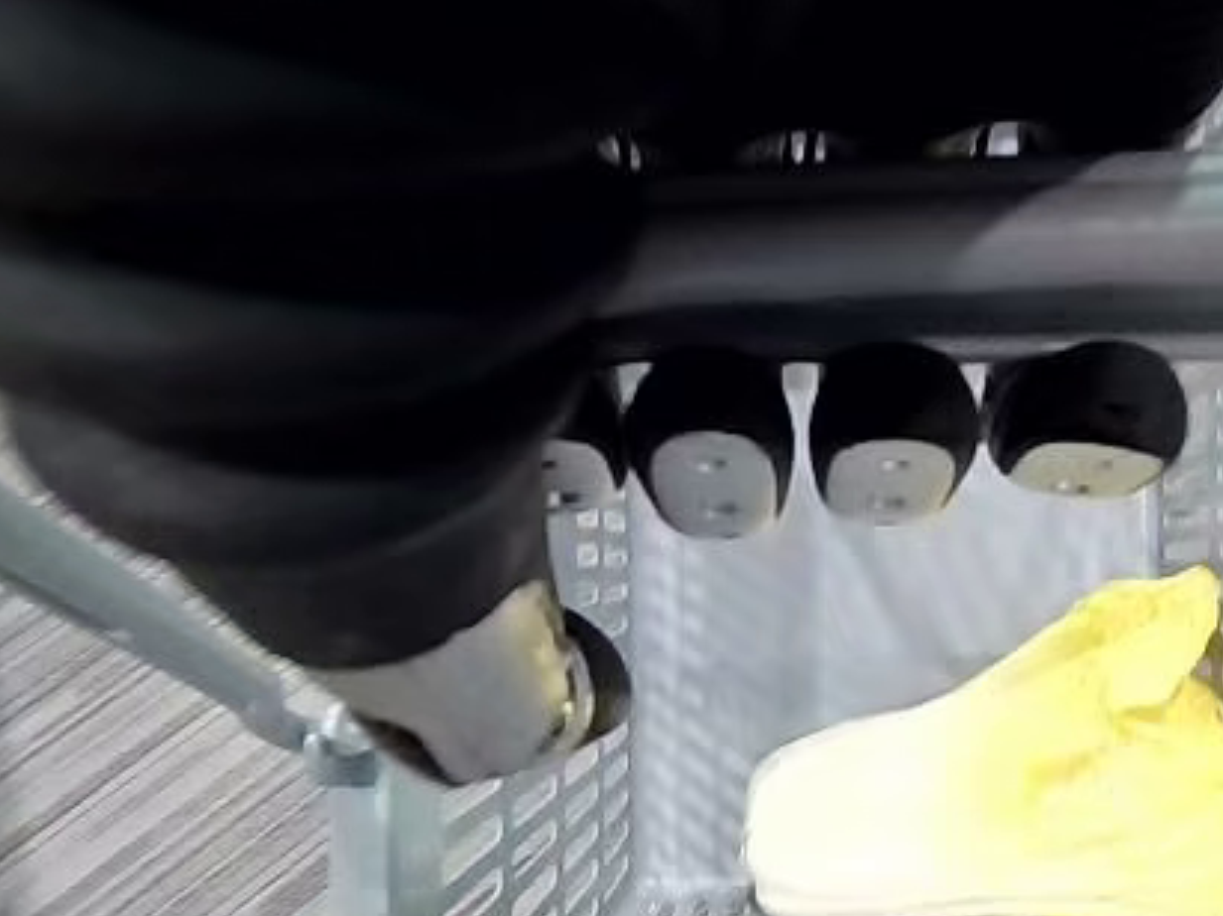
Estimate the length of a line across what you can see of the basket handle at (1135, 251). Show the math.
Physical size ≈ 1.5 cm
Endpoints: (1133, 159), (1137, 337)
Apparent size = √((1137 - 1133)² + (337 - 159)²) = 178 px
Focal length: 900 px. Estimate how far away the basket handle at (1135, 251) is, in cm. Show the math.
Depth = focal length · physical size / apparent size = 900 · 1.5 / 178 = 7.6 cm
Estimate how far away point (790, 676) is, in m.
0.36
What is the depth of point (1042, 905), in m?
0.28
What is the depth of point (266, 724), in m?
0.19
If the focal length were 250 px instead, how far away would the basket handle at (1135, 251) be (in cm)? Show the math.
Depth = focal length · physical size / apparent size = 250 · 1.5 / 178 = 2.1 cm
